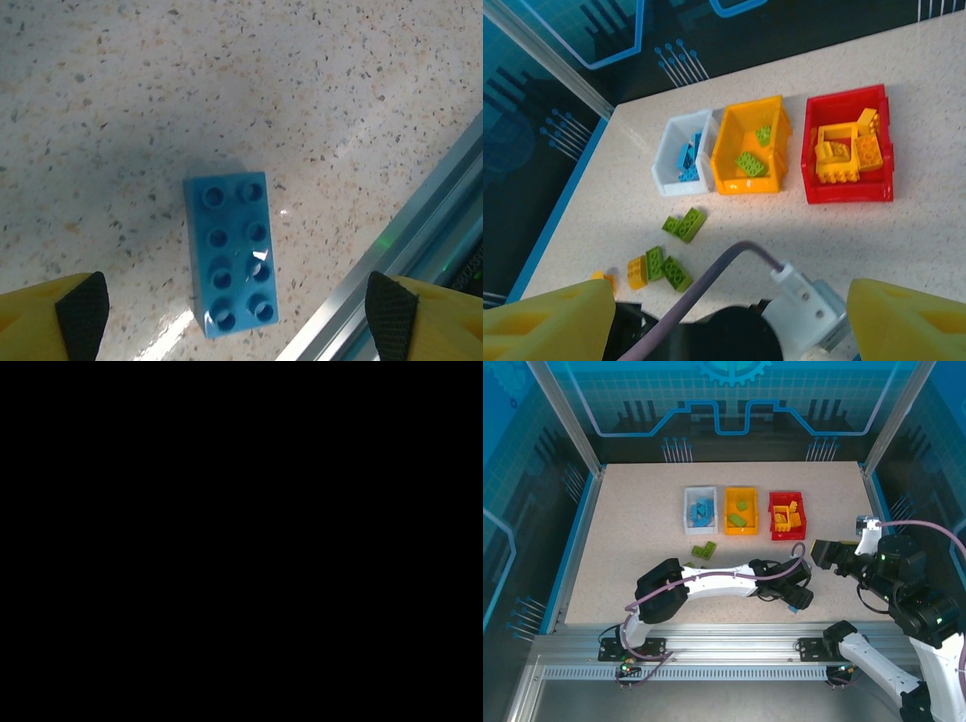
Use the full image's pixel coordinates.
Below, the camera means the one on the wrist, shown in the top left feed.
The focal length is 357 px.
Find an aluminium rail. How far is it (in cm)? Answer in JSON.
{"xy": [416, 218], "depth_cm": 19.6}
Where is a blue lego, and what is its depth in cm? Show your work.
Location: (231, 254)
Endpoints: (224, 175), (238, 331)
Size in pixels = sqrt((238 - 224)^2 + (331 - 175)^2) = 157 px
Physical size ≈ 6.2 cm
Distance from the camera = focal length * physical size / size in pixels = 357 * 6.2 / 157 = 14.1 cm
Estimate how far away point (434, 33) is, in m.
0.202
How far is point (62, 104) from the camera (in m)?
0.143
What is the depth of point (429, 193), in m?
0.198
